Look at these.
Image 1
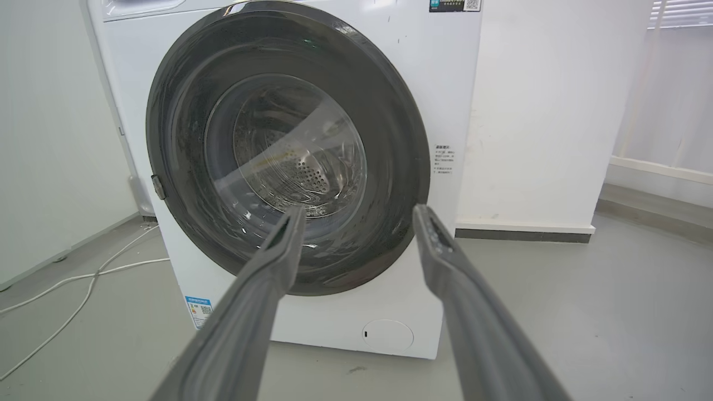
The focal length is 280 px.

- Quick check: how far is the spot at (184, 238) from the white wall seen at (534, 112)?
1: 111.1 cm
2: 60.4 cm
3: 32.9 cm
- 1
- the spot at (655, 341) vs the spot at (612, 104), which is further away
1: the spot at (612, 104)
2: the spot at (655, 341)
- 1
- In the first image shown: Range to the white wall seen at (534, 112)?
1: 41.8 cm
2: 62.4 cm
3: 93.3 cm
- 3
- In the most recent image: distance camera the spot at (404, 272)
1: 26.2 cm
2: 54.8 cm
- 2
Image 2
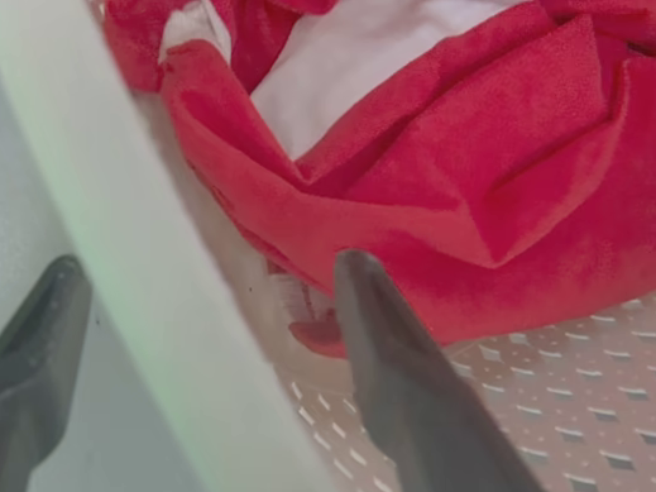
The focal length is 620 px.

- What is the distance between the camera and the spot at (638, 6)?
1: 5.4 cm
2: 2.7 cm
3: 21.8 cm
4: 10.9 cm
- 3
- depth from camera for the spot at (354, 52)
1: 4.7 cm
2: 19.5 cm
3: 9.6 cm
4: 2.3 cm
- 2
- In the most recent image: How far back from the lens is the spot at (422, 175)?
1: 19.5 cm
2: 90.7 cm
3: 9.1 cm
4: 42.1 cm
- 1
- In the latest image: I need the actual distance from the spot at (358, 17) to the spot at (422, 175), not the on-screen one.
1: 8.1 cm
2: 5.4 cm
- 2
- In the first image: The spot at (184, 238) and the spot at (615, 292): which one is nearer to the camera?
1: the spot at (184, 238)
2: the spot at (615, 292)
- 1
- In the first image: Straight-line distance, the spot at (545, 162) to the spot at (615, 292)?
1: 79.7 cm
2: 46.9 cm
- 2
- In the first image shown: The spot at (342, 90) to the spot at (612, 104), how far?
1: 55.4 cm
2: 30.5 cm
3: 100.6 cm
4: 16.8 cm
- 3
